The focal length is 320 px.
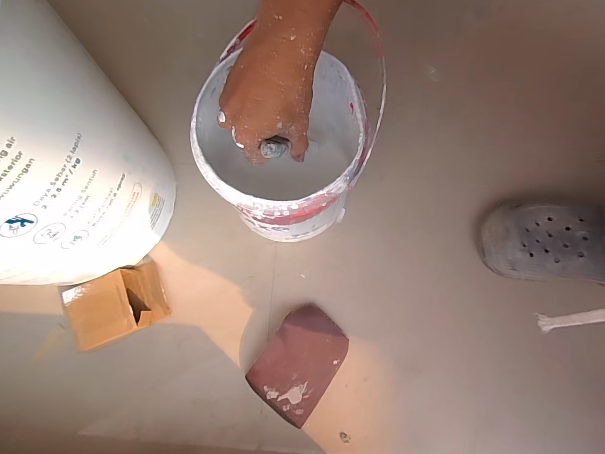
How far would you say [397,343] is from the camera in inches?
18.11

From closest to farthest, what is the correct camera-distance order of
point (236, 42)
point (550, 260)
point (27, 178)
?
point (27, 178) → point (236, 42) → point (550, 260)

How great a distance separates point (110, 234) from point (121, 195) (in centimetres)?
5.2

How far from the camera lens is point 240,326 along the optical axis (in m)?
0.457

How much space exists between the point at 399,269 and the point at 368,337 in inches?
4.70

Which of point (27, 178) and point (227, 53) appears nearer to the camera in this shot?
point (27, 178)

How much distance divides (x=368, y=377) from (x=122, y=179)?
39.6 centimetres

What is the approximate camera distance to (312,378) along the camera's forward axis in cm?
42.9

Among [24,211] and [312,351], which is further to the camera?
[312,351]

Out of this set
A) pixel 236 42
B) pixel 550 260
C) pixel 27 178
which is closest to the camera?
pixel 27 178

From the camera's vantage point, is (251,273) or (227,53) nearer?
(227,53)

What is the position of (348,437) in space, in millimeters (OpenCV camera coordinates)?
(59, 271, 416)

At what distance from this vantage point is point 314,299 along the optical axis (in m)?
0.462

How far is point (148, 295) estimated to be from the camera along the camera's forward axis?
18.40 inches

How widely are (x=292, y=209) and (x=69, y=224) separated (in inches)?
8.44

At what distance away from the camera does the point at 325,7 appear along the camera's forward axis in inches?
9.02

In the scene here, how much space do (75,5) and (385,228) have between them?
69.5cm

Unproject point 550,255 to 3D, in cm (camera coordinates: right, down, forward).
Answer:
(32.3, 3.7, 42.1)

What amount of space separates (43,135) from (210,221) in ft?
0.883

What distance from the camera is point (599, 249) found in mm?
399

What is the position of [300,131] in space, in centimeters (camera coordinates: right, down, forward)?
(-0.2, -9.3, 31.4)

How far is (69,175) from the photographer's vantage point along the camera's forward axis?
277 millimetres

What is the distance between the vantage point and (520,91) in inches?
22.41
